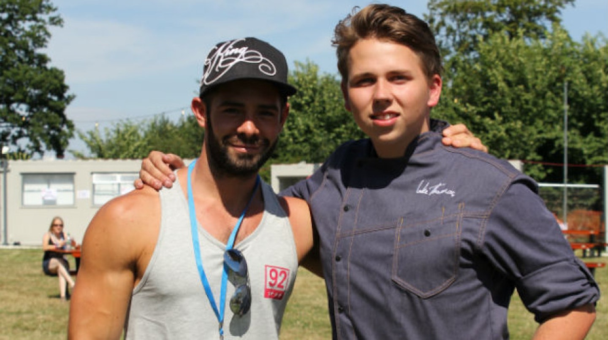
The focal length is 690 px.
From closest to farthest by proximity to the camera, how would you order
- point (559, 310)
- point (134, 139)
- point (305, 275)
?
point (559, 310) < point (305, 275) < point (134, 139)

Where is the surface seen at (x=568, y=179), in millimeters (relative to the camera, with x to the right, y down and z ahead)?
(11014, 377, 28641)

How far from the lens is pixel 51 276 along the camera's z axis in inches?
603

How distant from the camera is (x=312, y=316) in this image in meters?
10.1

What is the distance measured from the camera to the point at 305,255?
3.00 m

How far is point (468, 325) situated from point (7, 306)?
1073 centimetres

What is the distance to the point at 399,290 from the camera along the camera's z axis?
2512 mm

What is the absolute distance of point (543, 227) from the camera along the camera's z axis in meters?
2.31

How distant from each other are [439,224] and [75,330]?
4.64 ft

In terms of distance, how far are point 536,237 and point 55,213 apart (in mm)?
25135

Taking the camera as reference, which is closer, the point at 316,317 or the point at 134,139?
the point at 316,317

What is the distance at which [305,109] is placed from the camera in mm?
34562

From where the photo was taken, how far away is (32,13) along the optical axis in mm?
48094

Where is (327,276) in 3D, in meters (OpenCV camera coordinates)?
(0.10, 0.44, 2.84)

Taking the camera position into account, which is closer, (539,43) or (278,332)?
(278,332)

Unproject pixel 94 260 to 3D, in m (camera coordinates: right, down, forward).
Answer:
(-0.79, 0.34, 2.60)

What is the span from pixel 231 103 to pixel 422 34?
0.80 meters

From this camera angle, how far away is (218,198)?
2906mm

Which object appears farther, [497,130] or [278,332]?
[497,130]

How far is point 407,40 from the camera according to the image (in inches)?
103

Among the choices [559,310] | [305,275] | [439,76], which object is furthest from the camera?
[305,275]

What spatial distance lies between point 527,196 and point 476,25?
39.4 meters

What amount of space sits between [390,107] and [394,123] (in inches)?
2.6
